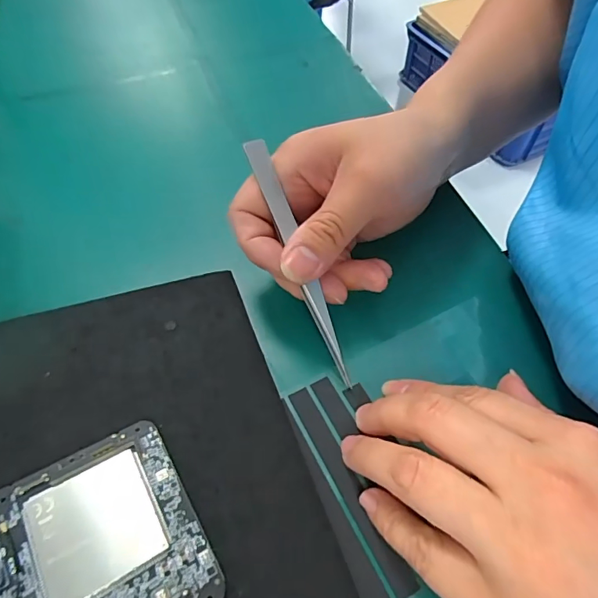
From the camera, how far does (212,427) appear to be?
0.635 feet

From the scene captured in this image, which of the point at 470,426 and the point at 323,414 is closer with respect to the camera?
the point at 470,426

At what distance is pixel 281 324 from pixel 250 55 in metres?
0.26

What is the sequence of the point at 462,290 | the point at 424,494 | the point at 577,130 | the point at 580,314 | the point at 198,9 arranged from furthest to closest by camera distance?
1. the point at 198,9
2. the point at 462,290
3. the point at 577,130
4. the point at 580,314
5. the point at 424,494

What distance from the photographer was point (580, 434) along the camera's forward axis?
15.0cm

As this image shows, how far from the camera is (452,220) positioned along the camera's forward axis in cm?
27.8

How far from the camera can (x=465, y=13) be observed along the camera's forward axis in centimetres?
142.1

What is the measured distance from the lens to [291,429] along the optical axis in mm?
202

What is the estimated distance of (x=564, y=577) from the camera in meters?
0.13

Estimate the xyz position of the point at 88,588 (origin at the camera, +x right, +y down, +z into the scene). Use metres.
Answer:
(-0.070, 0.096, 0.150)

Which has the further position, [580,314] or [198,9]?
[198,9]

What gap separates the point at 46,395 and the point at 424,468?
15.6 centimetres

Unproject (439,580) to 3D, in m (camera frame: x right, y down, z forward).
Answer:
(0.046, 0.092, 0.152)

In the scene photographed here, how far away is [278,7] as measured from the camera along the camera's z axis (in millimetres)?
410

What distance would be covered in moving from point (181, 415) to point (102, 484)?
0.131 feet

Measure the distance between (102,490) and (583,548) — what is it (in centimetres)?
15.6

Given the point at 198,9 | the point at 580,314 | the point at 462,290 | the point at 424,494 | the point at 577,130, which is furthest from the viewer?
the point at 198,9

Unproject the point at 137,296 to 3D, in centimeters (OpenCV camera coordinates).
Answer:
(-8.2, -0.1, 22.6)

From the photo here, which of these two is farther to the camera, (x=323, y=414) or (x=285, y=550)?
(x=323, y=414)

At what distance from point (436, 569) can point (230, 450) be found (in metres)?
0.09

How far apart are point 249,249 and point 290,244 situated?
0.067 feet

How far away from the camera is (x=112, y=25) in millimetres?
431

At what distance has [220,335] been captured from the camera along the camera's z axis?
8.72 inches
